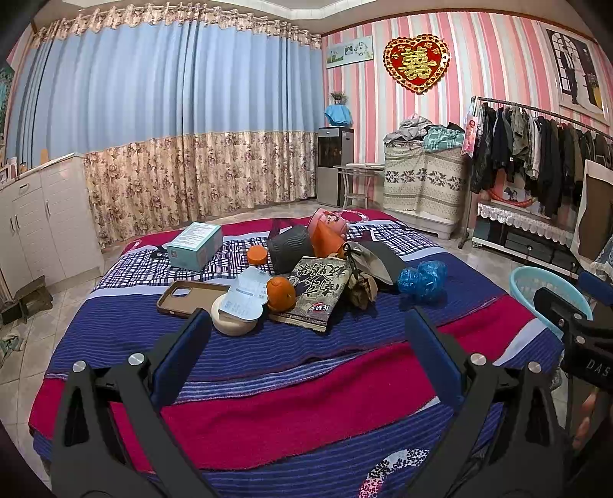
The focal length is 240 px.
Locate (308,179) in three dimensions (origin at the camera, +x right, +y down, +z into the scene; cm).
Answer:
(2.5, -87.4, 312.3)

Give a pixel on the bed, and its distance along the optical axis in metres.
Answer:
(307, 391), 0.191 metres

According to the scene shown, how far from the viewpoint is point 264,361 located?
228mm

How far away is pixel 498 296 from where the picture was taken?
29.3 centimetres

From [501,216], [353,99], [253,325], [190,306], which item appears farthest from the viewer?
[353,99]

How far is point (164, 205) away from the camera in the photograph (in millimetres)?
2031

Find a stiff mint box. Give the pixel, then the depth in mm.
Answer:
(195,245), 392 mm

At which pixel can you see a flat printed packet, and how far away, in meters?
(320, 293), 0.296 meters

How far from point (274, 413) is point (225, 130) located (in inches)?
102.98

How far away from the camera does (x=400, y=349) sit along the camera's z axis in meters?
0.227

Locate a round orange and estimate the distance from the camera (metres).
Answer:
(281, 293), 0.293 metres

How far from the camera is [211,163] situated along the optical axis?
7.439 ft

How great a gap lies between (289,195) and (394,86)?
1934 mm

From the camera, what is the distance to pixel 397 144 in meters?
1.979

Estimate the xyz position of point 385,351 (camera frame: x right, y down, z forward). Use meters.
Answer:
(0.085, 0.115, 0.224)

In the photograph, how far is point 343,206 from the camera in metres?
2.944

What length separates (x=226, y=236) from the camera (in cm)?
51.7

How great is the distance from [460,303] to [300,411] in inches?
10.79

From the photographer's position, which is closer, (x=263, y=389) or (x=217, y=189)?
(x=263, y=389)

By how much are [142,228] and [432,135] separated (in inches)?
112.19

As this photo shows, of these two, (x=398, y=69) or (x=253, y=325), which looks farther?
(x=398, y=69)

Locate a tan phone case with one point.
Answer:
(184, 295)
